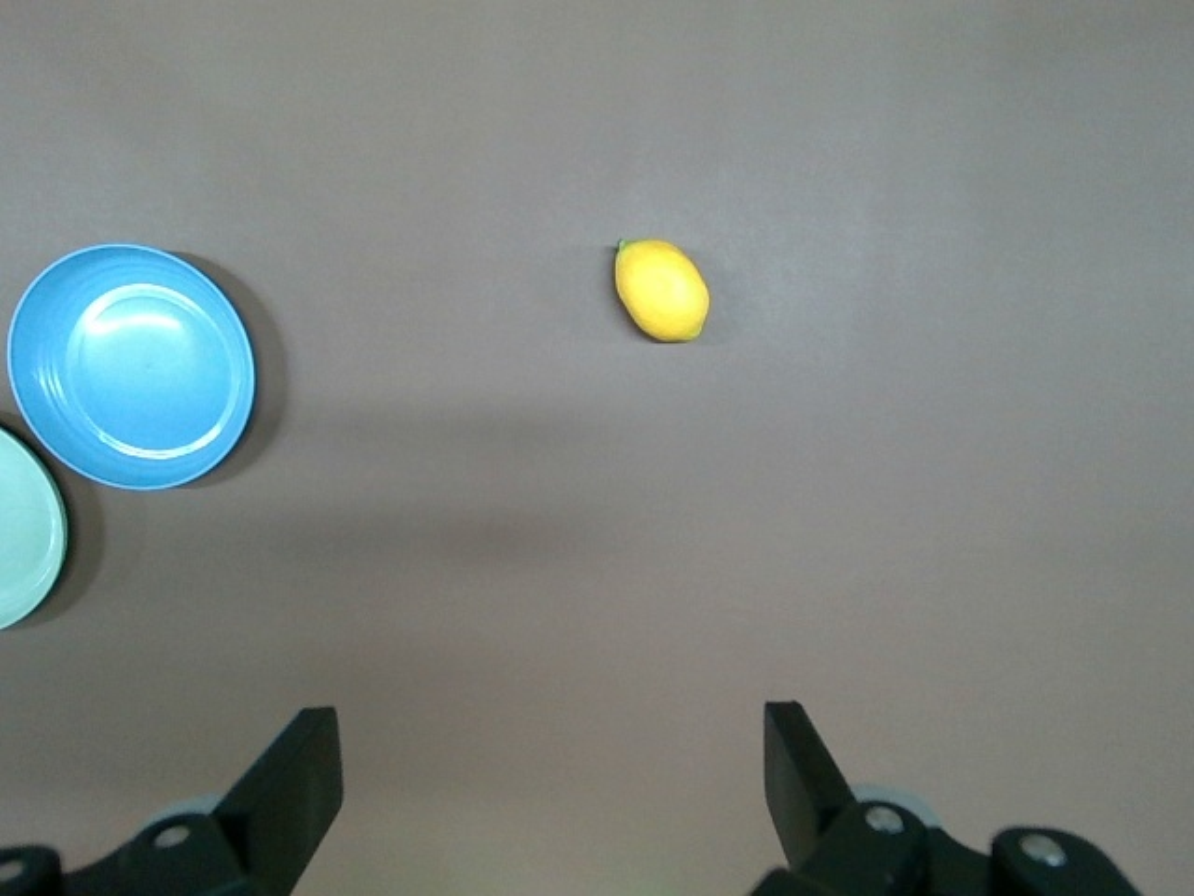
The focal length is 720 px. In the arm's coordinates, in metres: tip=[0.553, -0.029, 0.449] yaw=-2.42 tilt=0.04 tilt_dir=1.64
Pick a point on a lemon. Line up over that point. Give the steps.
Lemon: pixel (657, 279)
Going straight down, the gripper lands at: (597, 442)
Error right in the picture ≈ 0.047 m
Error up in the picture ≈ 0.128 m
Picture right, in the arm's axes = (cos(yaw), sin(yaw)) = (cos(-2.42), sin(-2.42)) = (-0.751, -0.661)
Picture up, in the arm's axes = (-sin(yaw), cos(yaw)) = (0.661, -0.751)
Move = error right · picture right + error up · picture up = 0.047 · (-0.751, -0.661) + 0.128 · (0.661, -0.751) = (0.049, -0.127) m
Target = tip + move = (0.553, -0.029) + (0.049, -0.127) = (0.602, -0.156) m
Distance to move = √(0.049² + (-0.127)²) = 0.136 m
Lined up already (within 0.02 m)? 0.136 ≥ 0.02, so no
